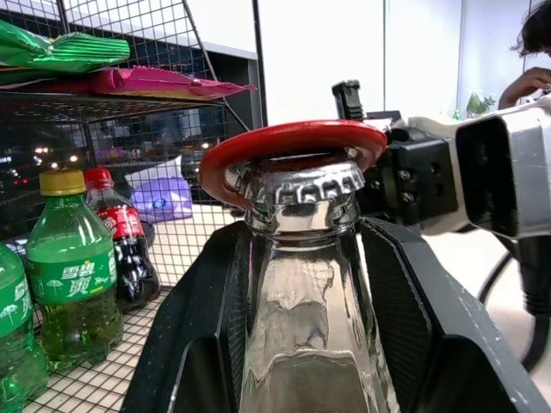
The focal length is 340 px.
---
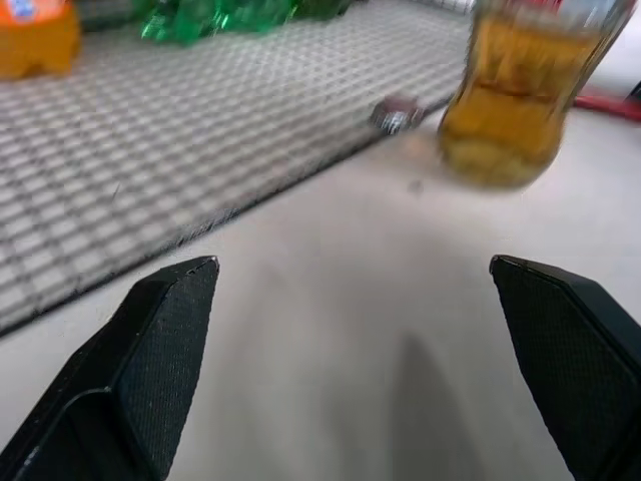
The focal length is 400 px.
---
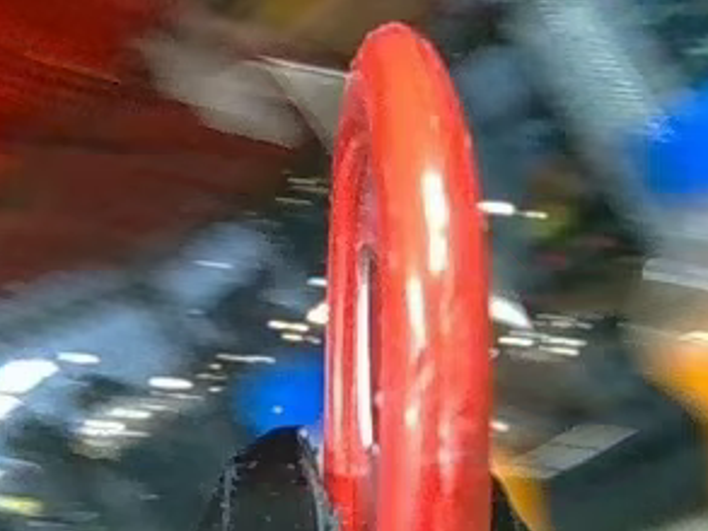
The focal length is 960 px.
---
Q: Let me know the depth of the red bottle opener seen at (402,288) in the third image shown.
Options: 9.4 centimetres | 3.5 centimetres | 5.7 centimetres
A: 5.7 centimetres
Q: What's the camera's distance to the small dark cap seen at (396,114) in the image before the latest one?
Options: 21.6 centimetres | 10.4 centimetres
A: 21.6 centimetres
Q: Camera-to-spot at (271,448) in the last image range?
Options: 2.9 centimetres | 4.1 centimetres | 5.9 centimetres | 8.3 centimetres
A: 8.3 centimetres
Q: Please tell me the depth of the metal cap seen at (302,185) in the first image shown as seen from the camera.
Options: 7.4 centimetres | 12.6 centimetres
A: 7.4 centimetres
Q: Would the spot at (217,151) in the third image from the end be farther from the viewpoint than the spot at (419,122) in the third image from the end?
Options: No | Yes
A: No
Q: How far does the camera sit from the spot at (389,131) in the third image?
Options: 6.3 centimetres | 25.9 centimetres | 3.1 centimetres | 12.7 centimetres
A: 6.3 centimetres
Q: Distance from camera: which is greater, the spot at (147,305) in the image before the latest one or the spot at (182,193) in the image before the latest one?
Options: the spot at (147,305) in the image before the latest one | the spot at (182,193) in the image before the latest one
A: the spot at (182,193) in the image before the latest one
